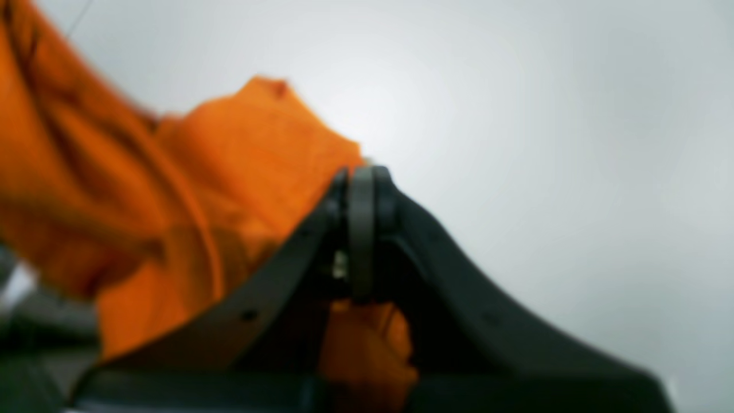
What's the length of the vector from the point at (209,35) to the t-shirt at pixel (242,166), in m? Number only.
0.086

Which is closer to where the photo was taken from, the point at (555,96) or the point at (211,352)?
point at (211,352)

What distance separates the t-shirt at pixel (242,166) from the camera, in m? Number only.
0.148

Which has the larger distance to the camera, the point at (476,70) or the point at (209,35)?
point at (209,35)

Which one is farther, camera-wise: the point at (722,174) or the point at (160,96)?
point at (160,96)

